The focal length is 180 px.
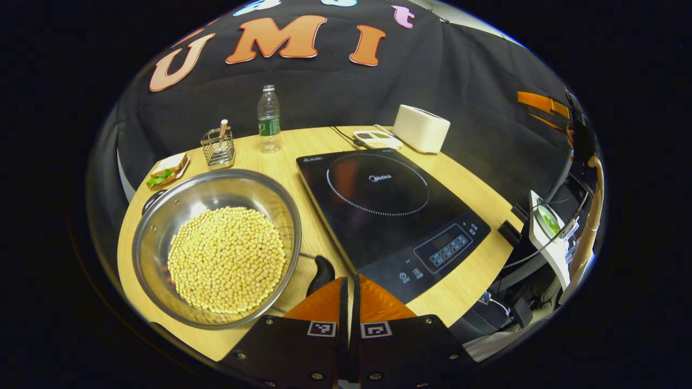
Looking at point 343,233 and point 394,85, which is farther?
point 394,85

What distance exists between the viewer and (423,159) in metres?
0.529

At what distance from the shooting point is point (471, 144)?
74.0cm

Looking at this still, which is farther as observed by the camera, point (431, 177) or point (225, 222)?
point (431, 177)

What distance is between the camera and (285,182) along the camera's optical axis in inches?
13.83

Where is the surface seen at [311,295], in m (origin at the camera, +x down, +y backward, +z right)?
(0.076, -0.098, -0.024)

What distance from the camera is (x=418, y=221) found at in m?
0.243

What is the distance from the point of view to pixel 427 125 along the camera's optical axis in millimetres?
481

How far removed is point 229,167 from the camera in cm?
37.1

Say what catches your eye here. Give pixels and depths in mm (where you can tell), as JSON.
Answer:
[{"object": "steel pot", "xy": [217, 189], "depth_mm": 237}, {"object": "divided dish", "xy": [377, 139], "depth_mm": 553}, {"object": "black induction cooktop", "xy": [389, 215], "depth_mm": 247}, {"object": "water bottle", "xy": [268, 119]}, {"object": "wire holder", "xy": [218, 147]}, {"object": "white toaster", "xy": [420, 129], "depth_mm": 509}]

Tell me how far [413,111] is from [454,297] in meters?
0.620

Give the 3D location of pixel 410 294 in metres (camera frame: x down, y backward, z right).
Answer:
(0.123, -0.154, 0.071)

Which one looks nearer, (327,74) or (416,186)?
(416,186)

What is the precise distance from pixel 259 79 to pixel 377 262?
72.2 centimetres

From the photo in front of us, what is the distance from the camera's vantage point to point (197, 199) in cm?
21.7

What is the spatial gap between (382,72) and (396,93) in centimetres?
15.6

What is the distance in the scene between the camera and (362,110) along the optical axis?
2.398ft

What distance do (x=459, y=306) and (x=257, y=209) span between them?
375mm
